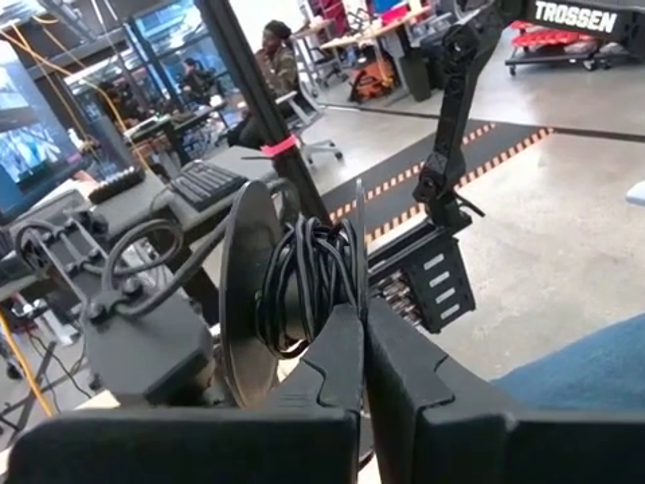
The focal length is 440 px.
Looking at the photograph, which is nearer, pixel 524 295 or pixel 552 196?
pixel 524 295

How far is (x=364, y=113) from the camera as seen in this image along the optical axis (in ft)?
16.375

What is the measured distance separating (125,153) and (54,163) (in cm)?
28.1

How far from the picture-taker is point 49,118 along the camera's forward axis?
1332mm

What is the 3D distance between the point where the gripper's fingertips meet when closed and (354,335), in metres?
0.028

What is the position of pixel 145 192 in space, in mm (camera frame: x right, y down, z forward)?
(-498, -138, 1226)

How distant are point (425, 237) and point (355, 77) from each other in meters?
4.785

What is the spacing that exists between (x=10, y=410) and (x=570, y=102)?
4.094 m

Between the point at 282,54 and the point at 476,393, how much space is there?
3.877 meters

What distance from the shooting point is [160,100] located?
13.688 ft

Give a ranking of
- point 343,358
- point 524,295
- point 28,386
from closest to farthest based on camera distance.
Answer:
1. point 343,358
2. point 524,295
3. point 28,386

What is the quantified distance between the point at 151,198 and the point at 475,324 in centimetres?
123.7

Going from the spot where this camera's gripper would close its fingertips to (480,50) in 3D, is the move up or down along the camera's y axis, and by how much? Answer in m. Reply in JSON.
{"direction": "up", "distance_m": 0.314}

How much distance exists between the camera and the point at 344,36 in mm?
5462

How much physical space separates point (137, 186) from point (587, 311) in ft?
5.112

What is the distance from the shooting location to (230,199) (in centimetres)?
113.5

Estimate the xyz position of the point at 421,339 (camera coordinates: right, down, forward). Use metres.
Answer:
(0.018, 0.018, 0.080)

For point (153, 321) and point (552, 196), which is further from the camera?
point (552, 196)

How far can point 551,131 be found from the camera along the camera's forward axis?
273.6 cm

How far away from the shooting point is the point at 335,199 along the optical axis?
3.259m

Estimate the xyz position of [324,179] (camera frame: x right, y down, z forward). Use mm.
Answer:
(16, -531, 3715)

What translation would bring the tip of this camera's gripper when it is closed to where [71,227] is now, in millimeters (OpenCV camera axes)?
(-256, -34, 315)

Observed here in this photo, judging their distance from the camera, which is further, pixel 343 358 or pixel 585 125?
pixel 585 125

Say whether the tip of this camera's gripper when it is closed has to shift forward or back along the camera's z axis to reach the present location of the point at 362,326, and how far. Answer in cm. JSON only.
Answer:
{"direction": "back", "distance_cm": 2.1}

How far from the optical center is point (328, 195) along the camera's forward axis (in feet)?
11.110

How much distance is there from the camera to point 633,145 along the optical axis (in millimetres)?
2221

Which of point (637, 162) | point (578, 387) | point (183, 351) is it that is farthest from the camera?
point (637, 162)
